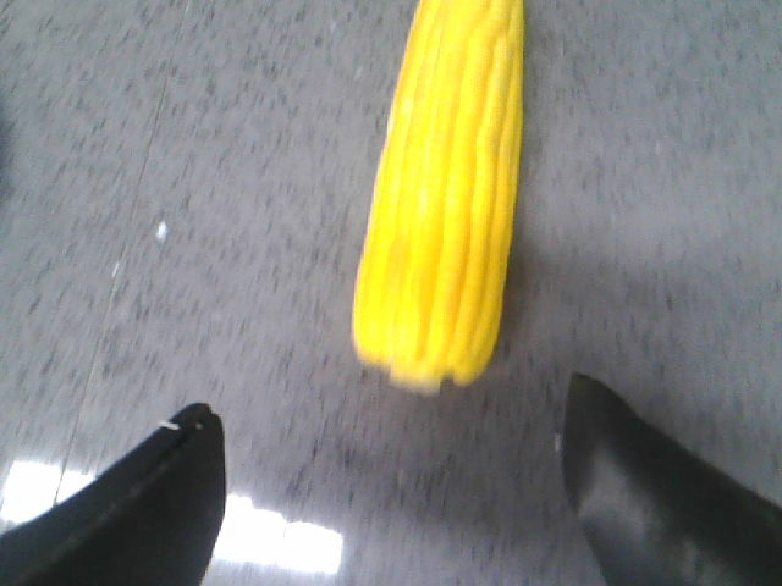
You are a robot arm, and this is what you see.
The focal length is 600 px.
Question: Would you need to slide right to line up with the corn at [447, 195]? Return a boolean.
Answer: true

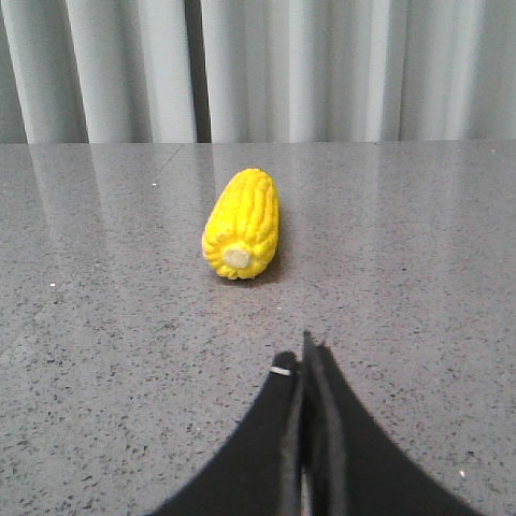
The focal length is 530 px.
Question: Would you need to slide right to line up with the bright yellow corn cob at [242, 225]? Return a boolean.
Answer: false

